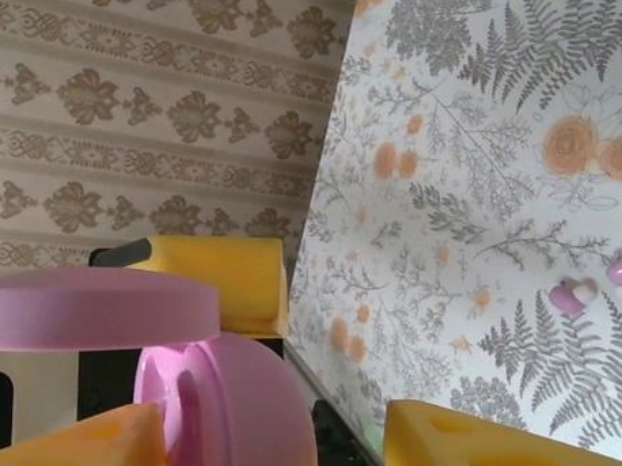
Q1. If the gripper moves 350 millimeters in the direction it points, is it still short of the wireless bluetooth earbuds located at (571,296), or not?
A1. no

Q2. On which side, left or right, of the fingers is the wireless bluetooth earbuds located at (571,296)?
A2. right

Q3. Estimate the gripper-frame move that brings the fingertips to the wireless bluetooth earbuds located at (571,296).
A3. right by 194 millimeters; down by 113 millimeters; forward by 215 millimeters

